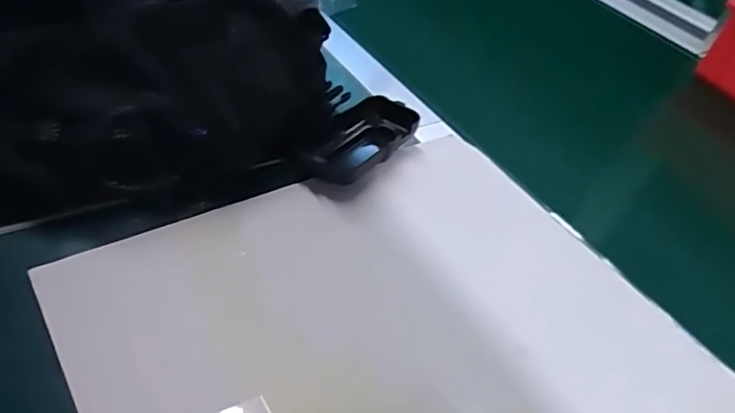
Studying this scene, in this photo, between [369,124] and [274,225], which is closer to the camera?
[274,225]

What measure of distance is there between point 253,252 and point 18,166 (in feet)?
0.525

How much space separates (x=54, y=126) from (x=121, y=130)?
0.042 metres

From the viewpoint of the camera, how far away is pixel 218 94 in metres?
0.399

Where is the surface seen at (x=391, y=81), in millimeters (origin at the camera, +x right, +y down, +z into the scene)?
(21, -128, 589)

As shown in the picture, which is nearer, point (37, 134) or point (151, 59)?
point (37, 134)

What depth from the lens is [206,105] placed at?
396 millimetres

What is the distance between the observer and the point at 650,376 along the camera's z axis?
364mm

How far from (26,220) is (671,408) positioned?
0.406 m

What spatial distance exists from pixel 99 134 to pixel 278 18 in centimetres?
18.1

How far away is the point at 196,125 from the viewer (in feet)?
1.285

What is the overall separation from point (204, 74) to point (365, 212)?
0.501 ft

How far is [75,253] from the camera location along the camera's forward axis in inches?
13.02

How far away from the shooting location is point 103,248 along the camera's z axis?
0.338 m

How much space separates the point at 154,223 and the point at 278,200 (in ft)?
0.290

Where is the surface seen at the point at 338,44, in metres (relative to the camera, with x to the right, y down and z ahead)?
(-0.032, -0.158, 0.554)

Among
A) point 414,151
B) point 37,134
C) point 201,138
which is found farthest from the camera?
point 414,151

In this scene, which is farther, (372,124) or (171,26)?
(372,124)

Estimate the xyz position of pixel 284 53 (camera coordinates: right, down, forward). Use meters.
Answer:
(-0.067, -0.119, 0.434)

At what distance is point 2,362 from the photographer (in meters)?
0.281

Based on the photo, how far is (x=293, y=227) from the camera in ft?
1.282

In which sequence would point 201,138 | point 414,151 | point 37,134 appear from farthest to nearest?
point 414,151, point 201,138, point 37,134

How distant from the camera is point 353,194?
1.369ft
